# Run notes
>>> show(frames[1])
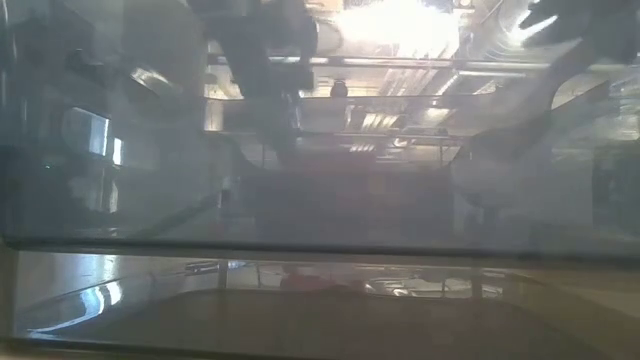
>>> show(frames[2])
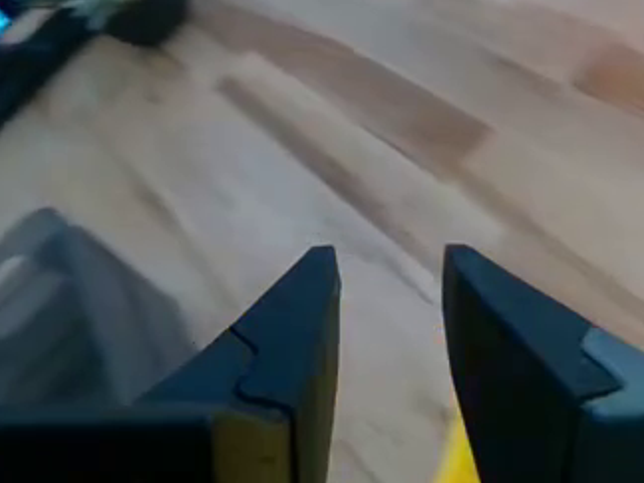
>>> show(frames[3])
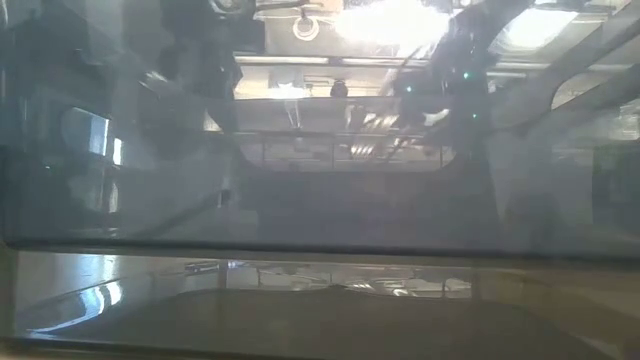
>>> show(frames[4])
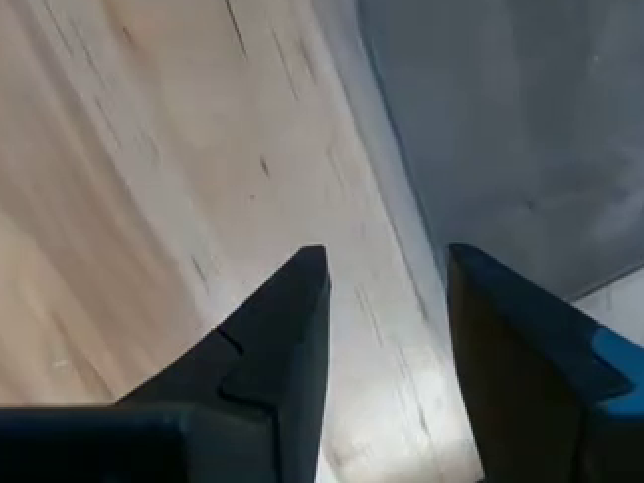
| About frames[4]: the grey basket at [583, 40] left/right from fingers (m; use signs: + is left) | -0.057 |
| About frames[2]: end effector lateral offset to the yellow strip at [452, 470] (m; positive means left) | -0.029 |
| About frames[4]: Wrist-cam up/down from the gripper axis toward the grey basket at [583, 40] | up |
